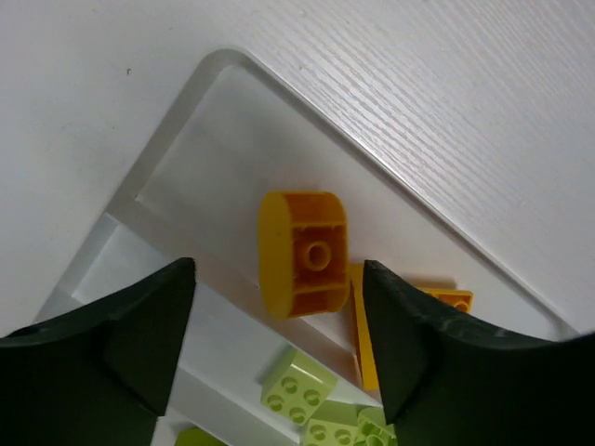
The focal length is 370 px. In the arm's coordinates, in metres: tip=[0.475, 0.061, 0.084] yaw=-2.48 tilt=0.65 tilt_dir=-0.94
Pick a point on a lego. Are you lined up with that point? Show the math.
Lego: pixel (302, 225)
Going straight down, the gripper lands at: (278, 252)
Offset right in the picture ≈ 0.010 m
Offset up in the picture ≈ 0.015 m
Picture right, in the arm's axes = (cos(yaw), sin(yaw)) = (cos(-2.48), sin(-2.48)) = (-0.789, -0.614)
Picture up, in the arm's axes = (-sin(yaw), cos(yaw)) = (0.614, -0.789)
Move = offset right × picture right + offset up × picture up = 0.010 × (-0.789, -0.614) + 0.015 × (0.614, -0.789) = (0.001, -0.018) m
Goal = tip + move = (0.475, 0.061) + (0.001, -0.018) = (0.476, 0.043) m
Distance to move = √(0.001² + (-0.018)²) = 0.018 m
Lined up (within 0.02 m)? 0.018 < 0.02, so yes
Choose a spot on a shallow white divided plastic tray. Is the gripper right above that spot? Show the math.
Shallow white divided plastic tray: pixel (236, 139)
Going straight down, the gripper lands at: (278, 252)
Offset right in the picture ≈ -0.023 m
Offset up in the picture ≈ 0.051 m
Picture right, in the arm's axes = (cos(yaw), sin(yaw)) = (cos(-2.48), sin(-2.48)) = (-0.789, -0.614)
Picture up, in the arm's axes = (-sin(yaw), cos(yaw)) = (0.614, -0.789)
Move = offset right × picture right + offset up × picture up = -0.023 × (-0.789, -0.614) + 0.051 × (0.614, -0.789) = (0.049, -0.026) m
Goal = tip + move = (0.475, 0.061) + (0.049, -0.026) = (0.524, 0.035) m
Distance to move = √(0.049² + (-0.026)²) = 0.055 m
Lined up (within 0.02 m)? 0.055 ≥ 0.02, so no
